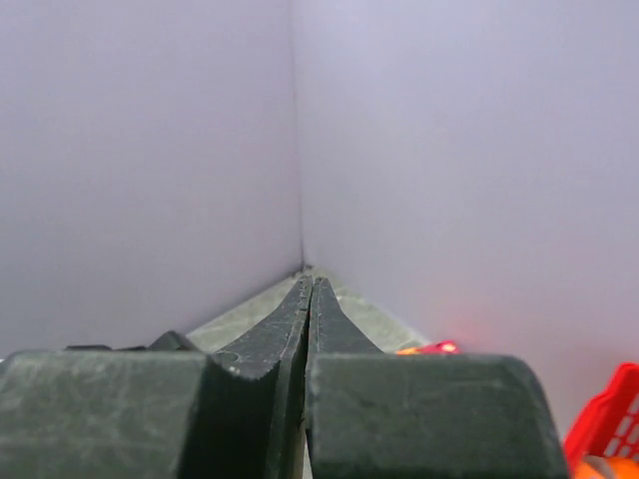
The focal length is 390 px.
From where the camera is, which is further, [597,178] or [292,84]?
[292,84]

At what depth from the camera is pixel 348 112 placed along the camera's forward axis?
772 mm

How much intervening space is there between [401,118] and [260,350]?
666 millimetres

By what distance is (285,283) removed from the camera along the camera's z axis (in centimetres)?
104.3

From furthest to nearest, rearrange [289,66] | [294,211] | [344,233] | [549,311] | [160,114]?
[294,211], [344,233], [289,66], [160,114], [549,311]

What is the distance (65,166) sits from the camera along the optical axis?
60.6 centimetres

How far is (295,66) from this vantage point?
82.6 cm

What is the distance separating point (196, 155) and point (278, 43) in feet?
0.898

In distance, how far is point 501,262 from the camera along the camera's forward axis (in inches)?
25.86

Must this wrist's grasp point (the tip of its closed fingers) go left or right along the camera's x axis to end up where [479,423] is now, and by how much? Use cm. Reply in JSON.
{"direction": "right", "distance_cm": 1.7}

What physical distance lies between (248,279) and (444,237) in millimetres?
513

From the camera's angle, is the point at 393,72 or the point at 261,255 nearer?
the point at 393,72

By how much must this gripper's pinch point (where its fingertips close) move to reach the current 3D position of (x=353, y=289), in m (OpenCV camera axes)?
(0.075, 0.118, 0.870)

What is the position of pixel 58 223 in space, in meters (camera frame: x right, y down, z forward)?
(-0.438, -0.023, 0.634)

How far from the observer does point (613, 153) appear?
1.563 feet

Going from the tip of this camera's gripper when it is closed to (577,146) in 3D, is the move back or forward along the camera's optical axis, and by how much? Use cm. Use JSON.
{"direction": "forward", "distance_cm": 35.4}

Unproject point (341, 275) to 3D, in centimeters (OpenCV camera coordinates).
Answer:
(3.9, 10.1, 103.2)

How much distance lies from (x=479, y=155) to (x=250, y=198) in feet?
1.641

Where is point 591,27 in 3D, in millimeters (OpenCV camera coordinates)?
(304, -242, 447)

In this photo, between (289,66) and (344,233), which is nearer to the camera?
(289,66)

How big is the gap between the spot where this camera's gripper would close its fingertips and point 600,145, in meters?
0.500

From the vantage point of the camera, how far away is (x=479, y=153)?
23.89 inches

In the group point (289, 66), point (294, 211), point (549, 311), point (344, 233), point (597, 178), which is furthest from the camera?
point (294, 211)

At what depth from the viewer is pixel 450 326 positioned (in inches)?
31.98

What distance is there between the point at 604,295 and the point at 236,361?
636 millimetres

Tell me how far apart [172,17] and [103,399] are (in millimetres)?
729

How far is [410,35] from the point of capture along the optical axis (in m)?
0.611
